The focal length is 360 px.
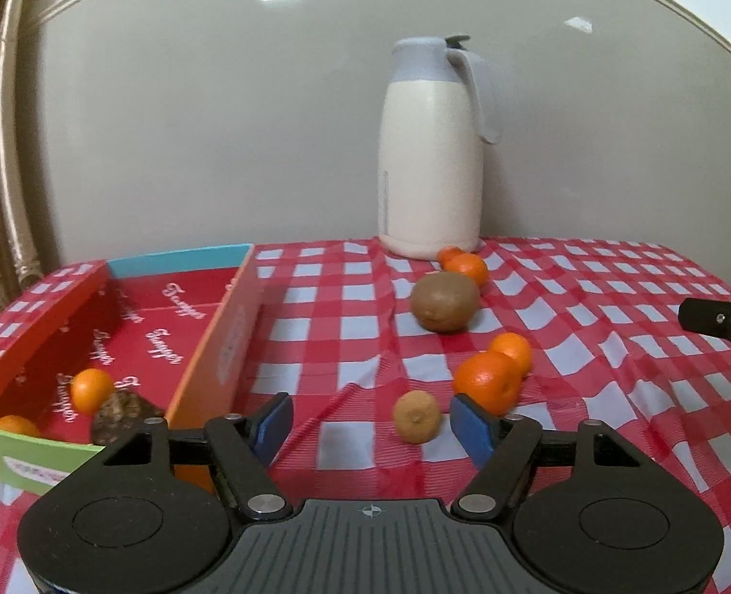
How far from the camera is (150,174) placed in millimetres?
489

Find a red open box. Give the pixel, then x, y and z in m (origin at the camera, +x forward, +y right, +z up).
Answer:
(146, 318), at (0.307, -0.214, -0.018)

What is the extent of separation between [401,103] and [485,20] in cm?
25.1

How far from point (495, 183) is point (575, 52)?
0.29 metres

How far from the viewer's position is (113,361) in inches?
9.51

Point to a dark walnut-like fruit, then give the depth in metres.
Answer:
[125,411], 0.157 metres

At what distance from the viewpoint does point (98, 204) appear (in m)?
0.50

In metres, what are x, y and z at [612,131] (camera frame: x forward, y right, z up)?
(0.468, 0.426, 0.295)

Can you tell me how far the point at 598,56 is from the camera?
411mm

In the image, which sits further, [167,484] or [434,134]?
[434,134]

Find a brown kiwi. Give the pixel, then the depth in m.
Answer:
(445, 302), 0.264 m

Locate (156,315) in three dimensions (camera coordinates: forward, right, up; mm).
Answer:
(311, -205, -16)

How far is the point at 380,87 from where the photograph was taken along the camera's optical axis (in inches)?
17.90

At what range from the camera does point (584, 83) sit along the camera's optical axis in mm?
437

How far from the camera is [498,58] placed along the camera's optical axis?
43.0cm

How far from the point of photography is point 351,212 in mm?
533

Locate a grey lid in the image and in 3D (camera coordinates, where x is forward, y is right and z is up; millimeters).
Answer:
(421, 61), at (331, 60, 259)

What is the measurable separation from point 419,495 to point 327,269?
290 mm

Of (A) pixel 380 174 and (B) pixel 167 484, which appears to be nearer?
(B) pixel 167 484

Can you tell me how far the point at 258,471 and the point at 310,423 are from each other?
127mm

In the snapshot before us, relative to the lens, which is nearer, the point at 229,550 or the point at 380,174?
the point at 229,550

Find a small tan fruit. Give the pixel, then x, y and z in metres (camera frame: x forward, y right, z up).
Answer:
[417, 416], at (0.174, 0.026, -0.060)
